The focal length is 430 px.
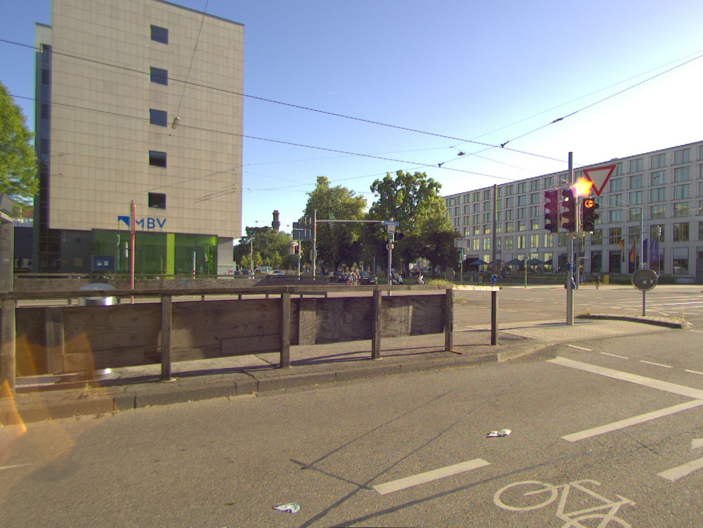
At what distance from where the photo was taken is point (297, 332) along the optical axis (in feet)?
19.4

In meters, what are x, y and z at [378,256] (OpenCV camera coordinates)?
(4.62, -1.20, 72.74)

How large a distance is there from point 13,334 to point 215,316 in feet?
6.38

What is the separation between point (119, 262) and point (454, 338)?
97.6ft

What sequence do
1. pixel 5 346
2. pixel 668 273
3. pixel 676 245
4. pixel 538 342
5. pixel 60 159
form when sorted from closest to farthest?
pixel 5 346
pixel 538 342
pixel 60 159
pixel 668 273
pixel 676 245

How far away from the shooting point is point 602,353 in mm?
7422

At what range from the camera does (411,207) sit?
67.0m

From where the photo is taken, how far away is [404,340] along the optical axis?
8.01 m

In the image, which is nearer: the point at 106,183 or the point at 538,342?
the point at 538,342

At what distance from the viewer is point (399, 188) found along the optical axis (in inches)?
2510

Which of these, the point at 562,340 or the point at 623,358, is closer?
the point at 623,358

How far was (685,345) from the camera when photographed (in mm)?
8257

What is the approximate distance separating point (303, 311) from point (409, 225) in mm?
57105

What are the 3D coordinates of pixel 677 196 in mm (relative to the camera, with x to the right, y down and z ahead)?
(56424, -11139, 72036)

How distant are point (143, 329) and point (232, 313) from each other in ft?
3.30

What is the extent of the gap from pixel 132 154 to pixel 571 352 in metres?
37.0

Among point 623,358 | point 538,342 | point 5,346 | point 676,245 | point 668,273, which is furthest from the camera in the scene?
point 676,245

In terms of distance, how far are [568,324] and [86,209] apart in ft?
117

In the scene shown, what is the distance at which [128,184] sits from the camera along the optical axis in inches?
1407

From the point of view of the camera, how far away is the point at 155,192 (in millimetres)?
39920

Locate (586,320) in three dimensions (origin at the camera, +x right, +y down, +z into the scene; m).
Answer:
(6.20, 1.44, 11.06)

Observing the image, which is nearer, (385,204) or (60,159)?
(60,159)

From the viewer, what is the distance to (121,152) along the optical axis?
35518mm
